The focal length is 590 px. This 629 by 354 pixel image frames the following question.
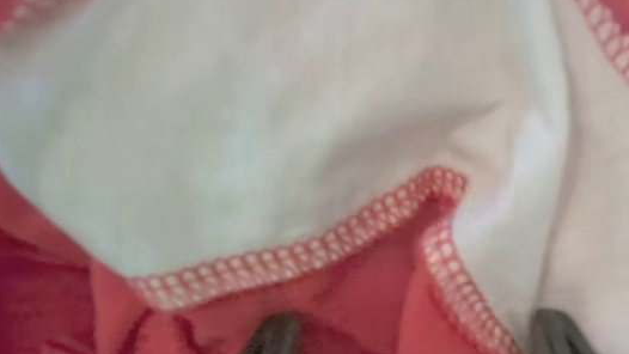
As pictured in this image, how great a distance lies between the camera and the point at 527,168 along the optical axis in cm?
8.5

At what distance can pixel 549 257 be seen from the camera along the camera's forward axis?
0.090 m

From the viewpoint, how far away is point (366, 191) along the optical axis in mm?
94

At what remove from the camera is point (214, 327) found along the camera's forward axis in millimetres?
104

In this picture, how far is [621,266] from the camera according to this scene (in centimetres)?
8.8

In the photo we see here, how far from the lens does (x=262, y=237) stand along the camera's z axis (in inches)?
3.74

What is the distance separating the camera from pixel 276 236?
0.311 feet

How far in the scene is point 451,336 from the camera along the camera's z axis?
93mm

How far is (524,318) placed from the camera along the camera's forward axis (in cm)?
9.1
